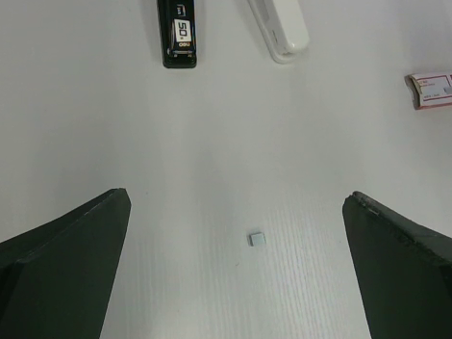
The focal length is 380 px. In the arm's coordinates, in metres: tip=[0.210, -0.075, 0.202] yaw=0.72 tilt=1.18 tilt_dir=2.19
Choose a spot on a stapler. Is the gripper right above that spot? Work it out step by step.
Stapler: at (177, 8)
Where the gripper would land: (183, 236)
Gap right in the image ≈ -0.019 m
Gap up in the image ≈ 0.192 m
Image right, in the arm's axes = (cos(yaw), sin(yaw)) = (cos(0.72), sin(0.72)) = (0.752, 0.659)
Image up, in the arm's axes = (-sin(yaw), cos(yaw)) = (-0.659, 0.752)
Move = gap right × image right + gap up × image up = -0.019 × (0.752, 0.659) + 0.192 × (-0.659, 0.752) = (-0.141, 0.132) m
Target = tip + move = (0.210, -0.075) + (-0.141, 0.132) = (0.069, 0.057) m
Length of the move = √((-0.141)² + 0.132²) = 0.193 m
Lined up (within 0.02 m)? 0.193 ≥ 0.02, so no
